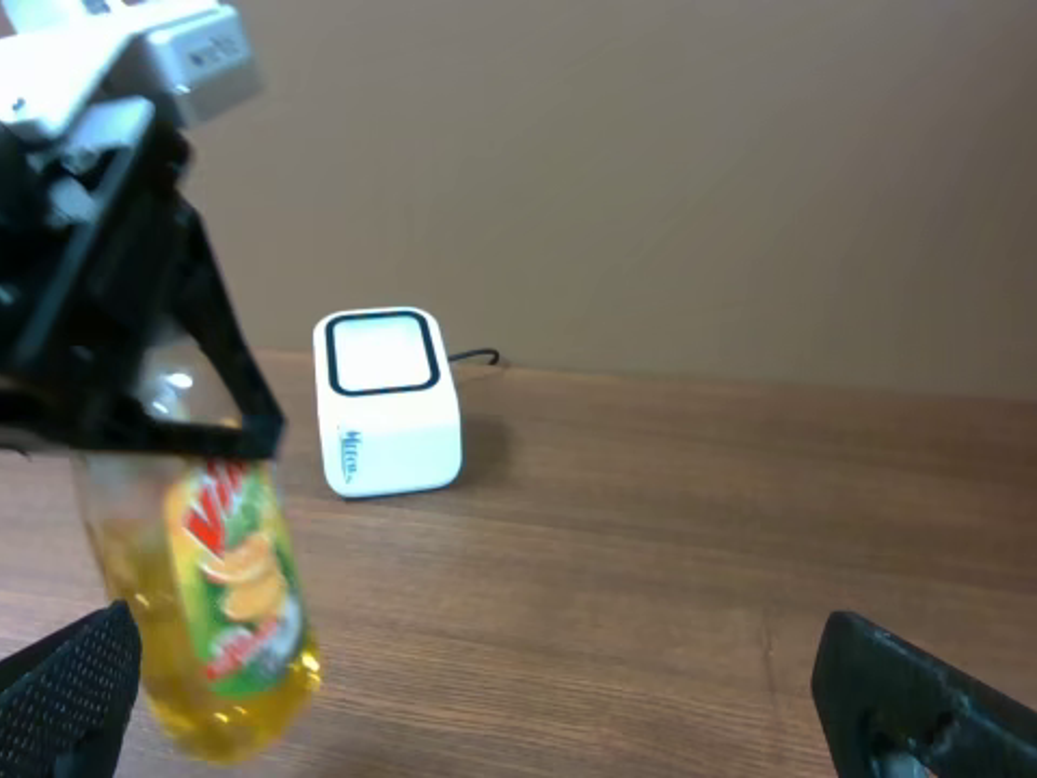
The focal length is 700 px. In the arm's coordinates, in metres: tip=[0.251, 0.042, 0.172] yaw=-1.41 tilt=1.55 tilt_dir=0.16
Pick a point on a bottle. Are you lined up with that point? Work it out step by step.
Bottle: pixel (178, 515)
Spot straight below the gripper: below the image
Gap right in the image ≈ -0.078 m
Gap up in the image ≈ 0.077 m
Image right, in the arm's axes = (cos(yaw), sin(yaw)) = (cos(-1.41), sin(-1.41)) = (0.160, -0.987)
Image up, in the arm's axes = (-sin(yaw), cos(yaw)) = (0.987, 0.160)
Move = gap right × image right + gap up × image up = -0.078 × (0.160, -0.987) + 0.077 × (0.987, 0.160) = (0.064, 0.089) m
Goal = tip + move = (0.251, 0.042) + (0.064, 0.089) = (0.315, 0.131) m
Length of the move = √(0.064² + 0.089²) = 0.110 m
Lined up (within 0.02 m)? 0.110 ≥ 0.02, so no
